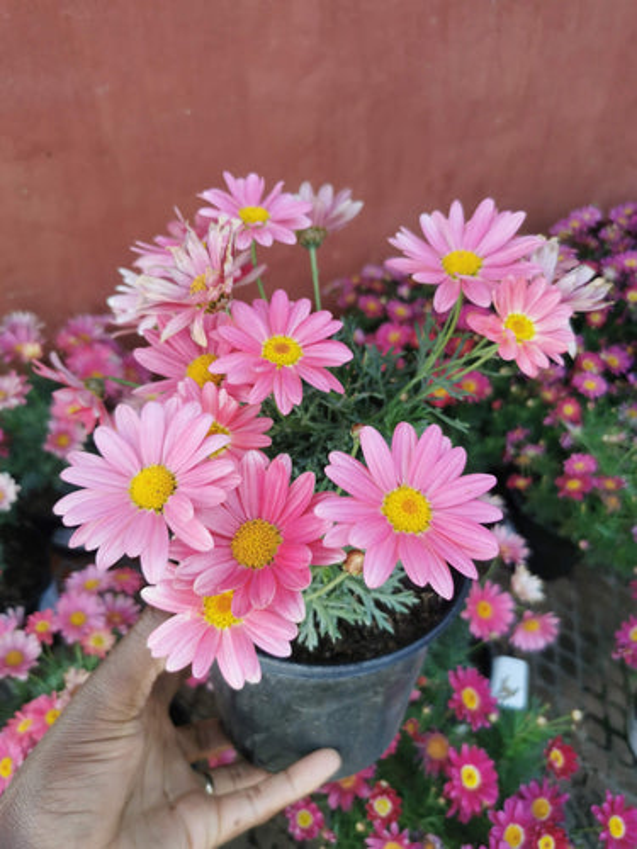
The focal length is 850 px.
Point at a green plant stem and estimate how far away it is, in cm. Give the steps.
Position in the image: (315, 275)
Opposite edges: (311, 245), (318, 308)
Apparent size = sqrt((318 - 311)^2 + (308 - 245)^2) = 63 px
Real size ≈ 2.7 cm
Depth = focal length * real size / apparent size = 850 * 2.7 / 63 = 36.4 cm
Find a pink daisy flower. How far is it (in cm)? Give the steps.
Position in the image: (146, 484)
Opposite edges: (87, 547), (209, 416)
Apparent size = sqrt((209 - 87)^2 + (547 - 416)^2) = 179 px
Real size ≈ 6.3 cm
Depth = focal length * real size / apparent size = 850 * 6.3 / 179 = 29.9 cm
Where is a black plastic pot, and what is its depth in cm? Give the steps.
Position in the image: (325, 705)
Opposite edges: (230, 736), (457, 613)
Apparent size = sqrt((457 - 230)^2 + (736 - 613)^2) = 258 px
Real size ≈ 13.6 cm
Depth = focal length * real size / apparent size = 850 * 13.6 / 258 = 44.8 cm
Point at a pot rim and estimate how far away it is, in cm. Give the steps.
Position in the image: (374, 661)
Opposite edges: (264, 669), (466, 596)
Apparent size = sqrt((466 - 264)^2 + (669 - 596)^2) = 215 px
Real size ≈ 9.8 cm
Depth = focal length * real size / apparent size = 850 * 9.8 / 215 = 38.7 cm
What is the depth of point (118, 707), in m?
0.417
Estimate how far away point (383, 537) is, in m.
0.292
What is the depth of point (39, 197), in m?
0.587
